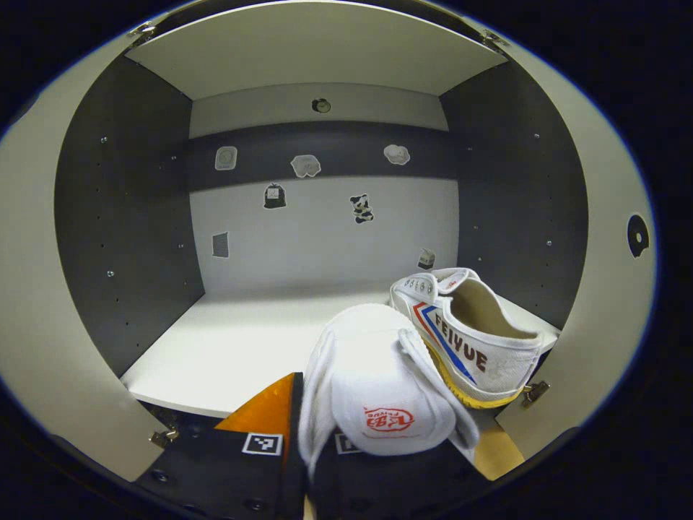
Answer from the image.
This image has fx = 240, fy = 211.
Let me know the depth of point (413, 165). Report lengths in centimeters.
38.9 cm.
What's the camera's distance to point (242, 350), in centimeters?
21.8 cm.
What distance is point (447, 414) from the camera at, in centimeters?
7.4 cm.
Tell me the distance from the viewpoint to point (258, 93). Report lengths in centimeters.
29.4 cm.
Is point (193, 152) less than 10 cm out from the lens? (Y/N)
N.
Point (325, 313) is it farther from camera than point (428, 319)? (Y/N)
Y.
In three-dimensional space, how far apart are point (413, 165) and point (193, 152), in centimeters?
40.6 cm.
